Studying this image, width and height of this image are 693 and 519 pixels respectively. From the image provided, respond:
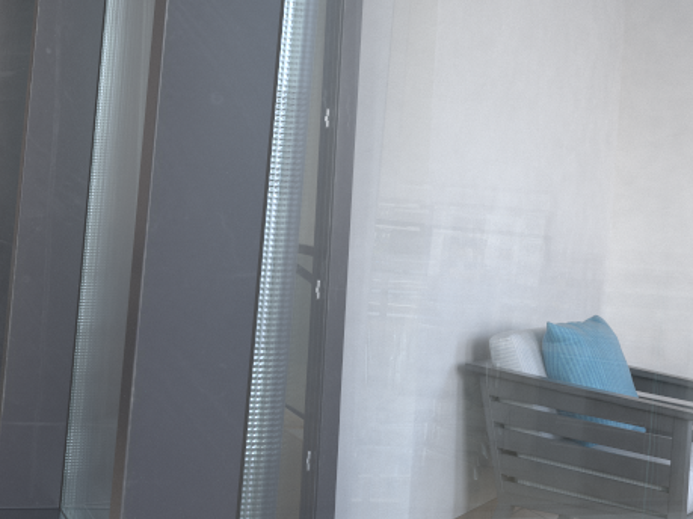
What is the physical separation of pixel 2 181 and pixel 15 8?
0.48 m

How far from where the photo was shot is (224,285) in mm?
1414

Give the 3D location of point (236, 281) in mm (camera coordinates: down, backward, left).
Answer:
(22, -1418, 114)

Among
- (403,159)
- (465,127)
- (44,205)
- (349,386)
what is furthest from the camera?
(44,205)

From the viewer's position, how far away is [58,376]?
2.59 m

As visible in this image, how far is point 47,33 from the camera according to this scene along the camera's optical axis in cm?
255

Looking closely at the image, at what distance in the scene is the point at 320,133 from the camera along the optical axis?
1271mm

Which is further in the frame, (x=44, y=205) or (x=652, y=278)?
(x=44, y=205)

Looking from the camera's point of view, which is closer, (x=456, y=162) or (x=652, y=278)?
(x=652, y=278)

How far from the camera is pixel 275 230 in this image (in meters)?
1.39

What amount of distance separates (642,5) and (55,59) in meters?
1.97

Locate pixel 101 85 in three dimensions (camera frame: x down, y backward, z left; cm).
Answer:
(-33, -255, 46)

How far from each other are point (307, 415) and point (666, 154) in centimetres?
62

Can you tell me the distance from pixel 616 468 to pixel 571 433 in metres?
0.05

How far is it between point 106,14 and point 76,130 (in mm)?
228

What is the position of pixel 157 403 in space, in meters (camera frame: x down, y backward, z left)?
(0.15, -1.40, 0.19)

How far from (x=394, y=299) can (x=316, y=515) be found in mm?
250

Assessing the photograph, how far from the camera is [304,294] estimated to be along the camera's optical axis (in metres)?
1.28

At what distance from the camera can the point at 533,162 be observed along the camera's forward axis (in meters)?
0.85

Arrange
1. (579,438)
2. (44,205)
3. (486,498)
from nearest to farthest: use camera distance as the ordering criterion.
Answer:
(579,438) < (486,498) < (44,205)

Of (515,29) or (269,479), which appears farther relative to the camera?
(269,479)

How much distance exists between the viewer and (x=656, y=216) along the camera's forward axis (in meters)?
0.71

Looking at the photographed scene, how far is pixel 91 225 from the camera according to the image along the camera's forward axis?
100 inches
